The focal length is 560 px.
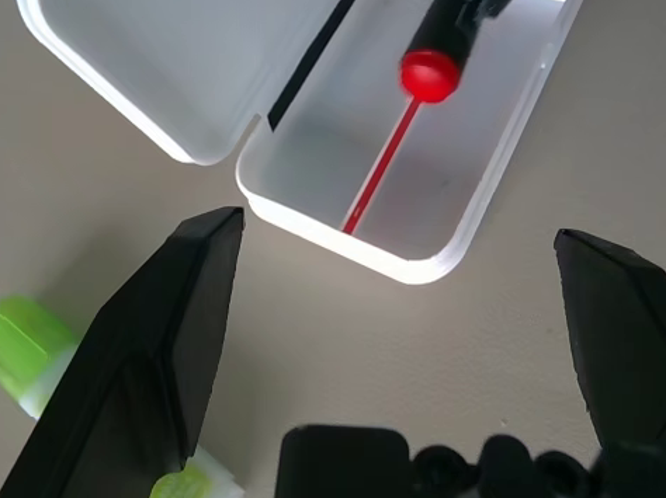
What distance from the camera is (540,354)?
172mm

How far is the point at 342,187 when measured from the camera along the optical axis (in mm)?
207

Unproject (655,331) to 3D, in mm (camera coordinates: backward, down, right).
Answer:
(-82, 13, 49)

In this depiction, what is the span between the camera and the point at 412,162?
0.204 meters

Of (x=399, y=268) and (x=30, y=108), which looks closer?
(x=399, y=268)

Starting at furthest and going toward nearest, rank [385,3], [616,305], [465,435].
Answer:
1. [385,3]
2. [465,435]
3. [616,305]

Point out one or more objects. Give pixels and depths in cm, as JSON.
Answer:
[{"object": "tray", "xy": [493, 177], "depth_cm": 19.1}]

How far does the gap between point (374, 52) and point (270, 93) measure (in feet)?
0.156

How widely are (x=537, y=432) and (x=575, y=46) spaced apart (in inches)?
5.72

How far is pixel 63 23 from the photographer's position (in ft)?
0.491

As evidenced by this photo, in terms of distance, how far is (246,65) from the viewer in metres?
0.202

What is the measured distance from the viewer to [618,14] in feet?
0.685

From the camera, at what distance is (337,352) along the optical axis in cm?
19.0

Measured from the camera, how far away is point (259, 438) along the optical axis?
18.7 cm

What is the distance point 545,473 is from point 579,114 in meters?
0.168

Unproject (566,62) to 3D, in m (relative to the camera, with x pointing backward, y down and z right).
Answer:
(-0.207, -0.073, 0.091)

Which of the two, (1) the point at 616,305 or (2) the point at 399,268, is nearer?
(1) the point at 616,305
